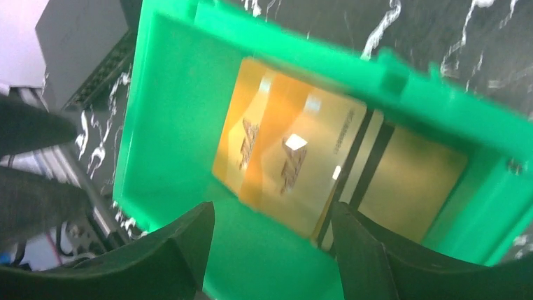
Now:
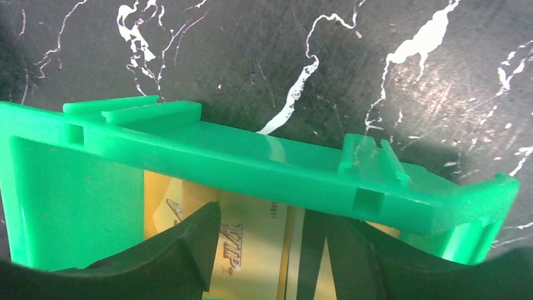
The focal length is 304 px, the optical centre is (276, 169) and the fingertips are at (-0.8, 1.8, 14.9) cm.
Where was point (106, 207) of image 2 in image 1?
[196, 111]
